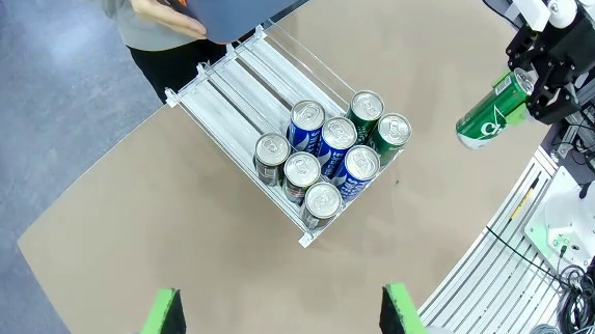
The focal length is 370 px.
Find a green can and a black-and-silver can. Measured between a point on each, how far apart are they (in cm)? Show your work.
Green can: pixel (393, 132), depth ≈ 53.3 cm
Black-and-silver can: pixel (303, 166), depth ≈ 52.9 cm
Gap in the image plane ≈ 14.2 cm
Depth gap = 53.3 - 52.9 = 0.4 cm
Distance = √(gap in the image plane² + depth gap²) = √(14.2² + 0.4²) = 14.2 cm
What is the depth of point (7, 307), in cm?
134.3
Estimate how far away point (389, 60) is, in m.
0.734
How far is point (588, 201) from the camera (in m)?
0.623
